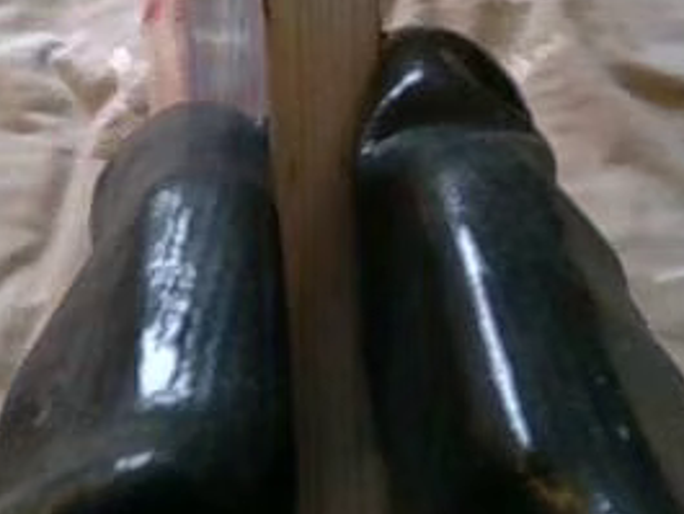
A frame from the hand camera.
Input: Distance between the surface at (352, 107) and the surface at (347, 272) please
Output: 1.3 centimetres
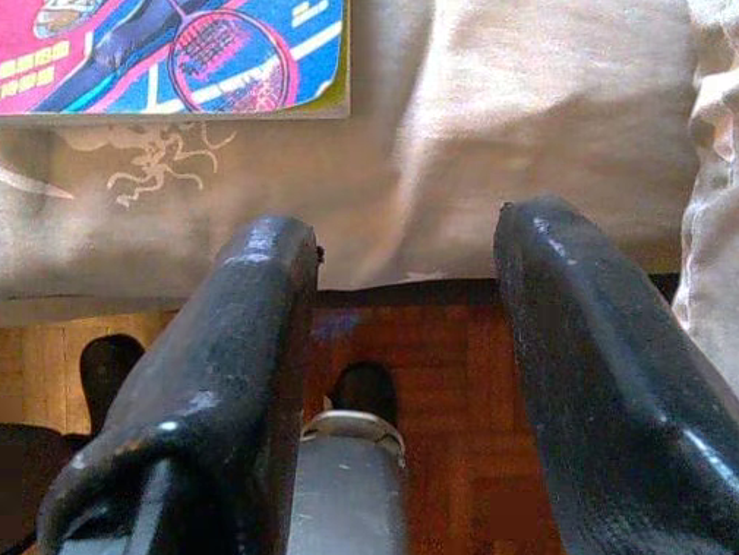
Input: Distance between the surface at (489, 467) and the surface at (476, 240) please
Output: 68.2 centimetres
